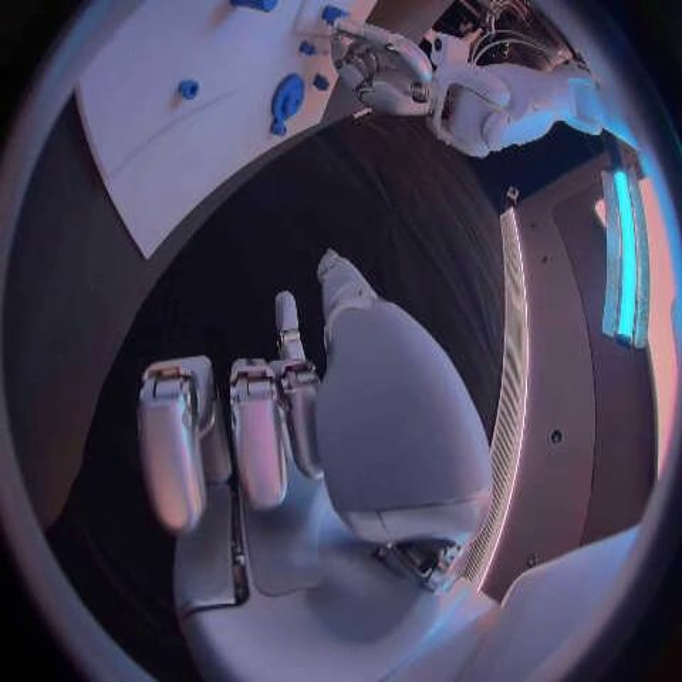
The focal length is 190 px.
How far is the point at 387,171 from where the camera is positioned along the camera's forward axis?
2.799ft

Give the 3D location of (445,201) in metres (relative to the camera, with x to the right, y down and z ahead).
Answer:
(0.750, -0.771, 1.047)

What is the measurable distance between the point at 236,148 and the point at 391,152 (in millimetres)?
1117

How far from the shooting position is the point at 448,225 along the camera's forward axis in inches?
39.48

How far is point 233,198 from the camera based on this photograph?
0.263 m

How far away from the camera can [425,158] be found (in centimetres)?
107.8

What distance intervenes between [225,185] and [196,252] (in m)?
0.094

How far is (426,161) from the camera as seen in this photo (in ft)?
3.532

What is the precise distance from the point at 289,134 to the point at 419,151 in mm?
1366

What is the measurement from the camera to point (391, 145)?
0.929 m

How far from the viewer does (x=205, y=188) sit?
18.3 cm

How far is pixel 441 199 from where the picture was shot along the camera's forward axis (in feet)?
3.371

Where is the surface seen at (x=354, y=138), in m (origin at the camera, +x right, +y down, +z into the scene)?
(0.097, -0.852, 0.781)

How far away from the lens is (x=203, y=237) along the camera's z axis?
0.786 feet

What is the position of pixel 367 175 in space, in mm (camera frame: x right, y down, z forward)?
(150, -638, 778)

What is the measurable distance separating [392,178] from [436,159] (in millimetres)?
735

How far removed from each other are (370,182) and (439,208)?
21.76 inches
